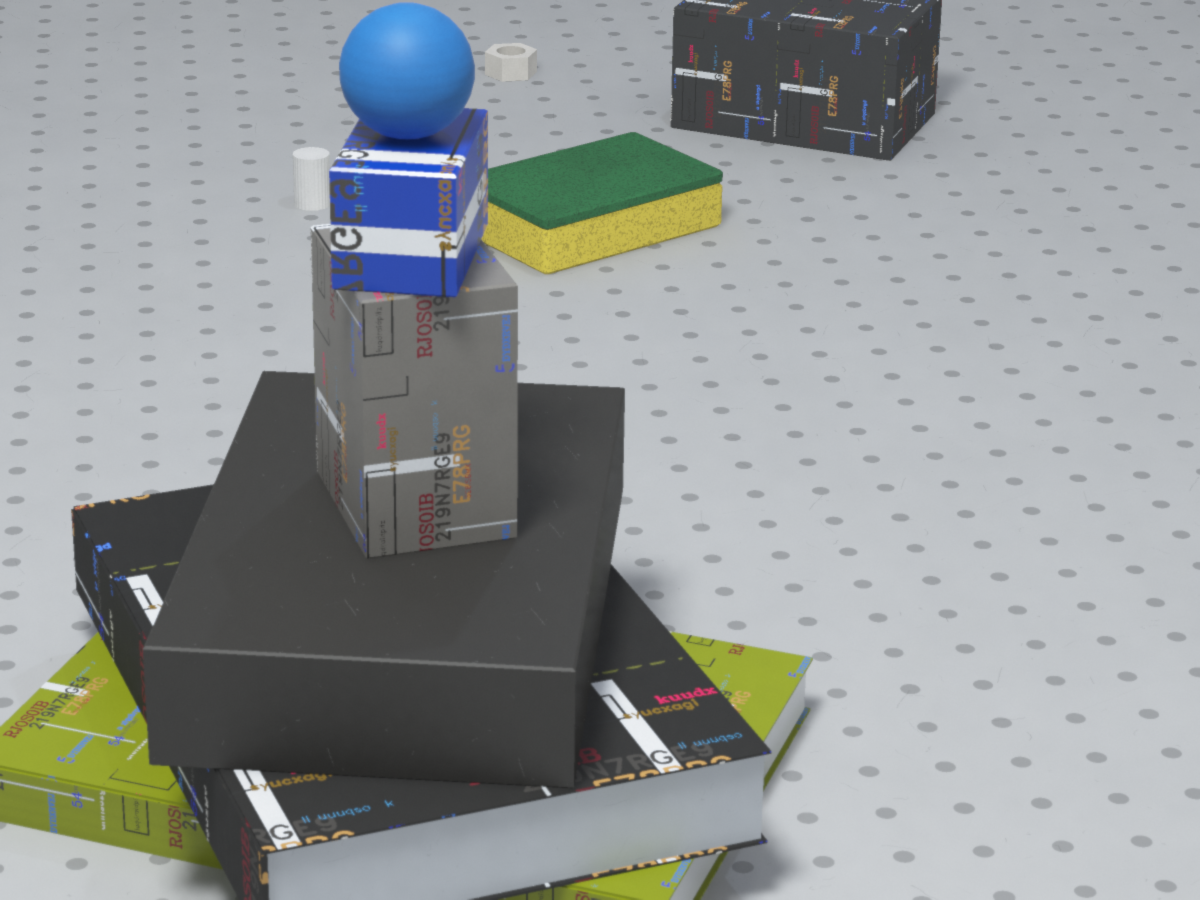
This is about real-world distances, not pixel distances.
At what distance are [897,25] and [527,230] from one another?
26.0cm

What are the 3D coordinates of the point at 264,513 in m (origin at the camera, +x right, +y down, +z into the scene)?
(-0.112, 0.021, 1.058)

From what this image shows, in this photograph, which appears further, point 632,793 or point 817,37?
point 817,37

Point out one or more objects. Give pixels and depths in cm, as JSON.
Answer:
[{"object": "ball", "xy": [406, 70], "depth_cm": 97.5}, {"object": "sponge", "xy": [598, 201], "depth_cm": 151.6}]

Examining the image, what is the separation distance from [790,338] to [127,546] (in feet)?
1.365

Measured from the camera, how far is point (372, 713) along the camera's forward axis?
978 millimetres

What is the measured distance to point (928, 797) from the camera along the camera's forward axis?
42.92 inches

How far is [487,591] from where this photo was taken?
39.78 inches

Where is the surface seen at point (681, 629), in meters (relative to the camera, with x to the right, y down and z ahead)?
(0.031, 0.068, 1.195)

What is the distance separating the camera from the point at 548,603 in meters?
1.004

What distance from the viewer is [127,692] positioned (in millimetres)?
1103

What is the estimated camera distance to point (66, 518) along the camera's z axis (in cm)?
127.1

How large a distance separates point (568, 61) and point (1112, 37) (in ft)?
1.058

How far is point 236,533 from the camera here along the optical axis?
1.044 m

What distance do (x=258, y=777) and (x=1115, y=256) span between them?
0.687 meters

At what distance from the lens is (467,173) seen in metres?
0.996

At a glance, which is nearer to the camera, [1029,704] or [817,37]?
[1029,704]

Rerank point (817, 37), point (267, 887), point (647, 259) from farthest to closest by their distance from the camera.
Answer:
1. point (817, 37)
2. point (647, 259)
3. point (267, 887)
